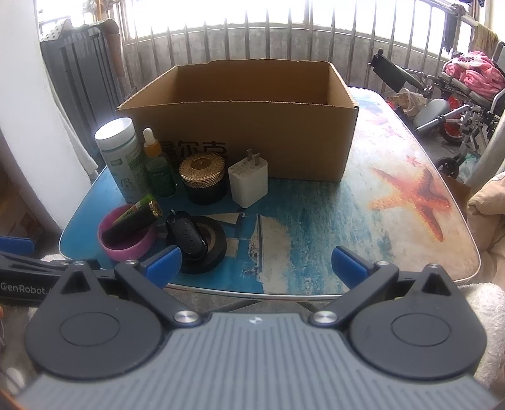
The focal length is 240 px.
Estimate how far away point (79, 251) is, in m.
0.28
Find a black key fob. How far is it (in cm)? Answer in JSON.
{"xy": [186, 235], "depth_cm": 26.2}
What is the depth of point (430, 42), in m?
1.14
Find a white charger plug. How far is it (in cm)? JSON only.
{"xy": [248, 181], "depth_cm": 30.8}
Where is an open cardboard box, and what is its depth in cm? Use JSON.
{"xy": [246, 138], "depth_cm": 33.7}
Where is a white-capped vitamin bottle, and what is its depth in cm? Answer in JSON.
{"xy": [121, 157], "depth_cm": 29.1}
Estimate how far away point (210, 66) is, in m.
0.49
